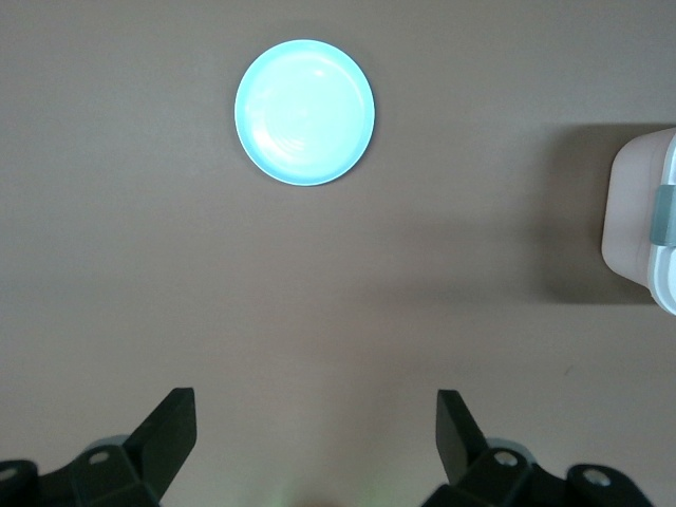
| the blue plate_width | 187 mm |
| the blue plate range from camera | 553 mm |
